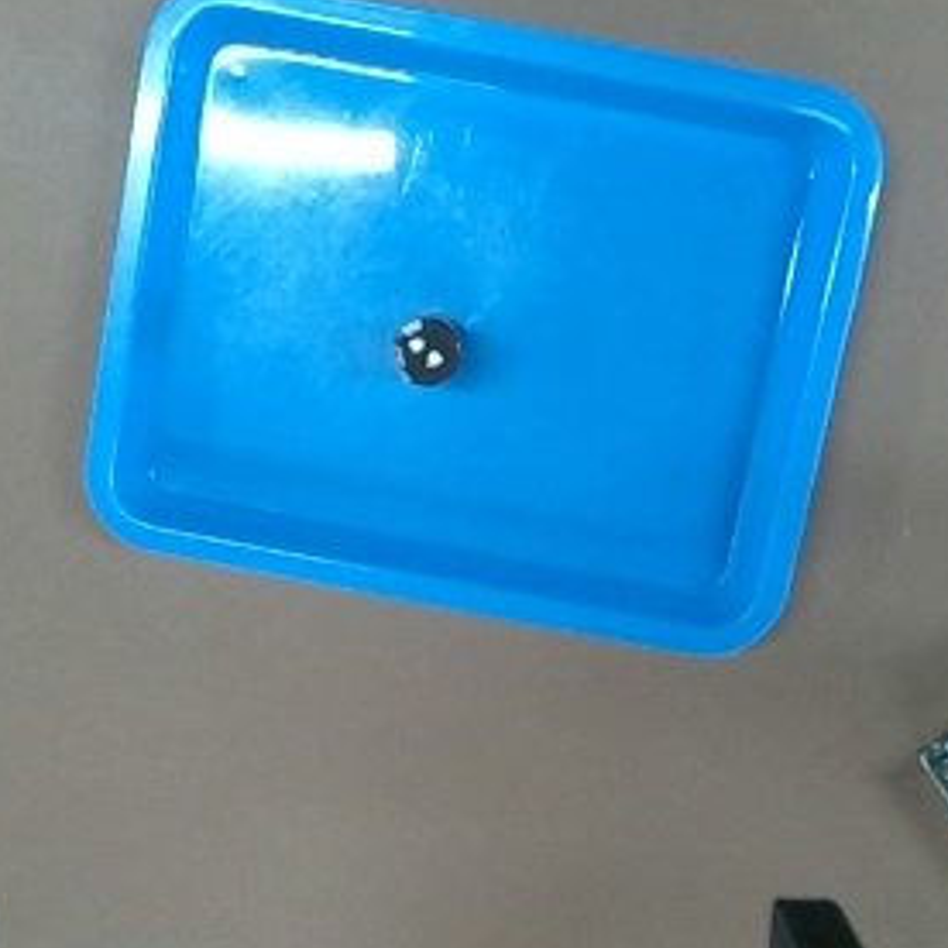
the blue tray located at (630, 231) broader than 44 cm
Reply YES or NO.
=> NO
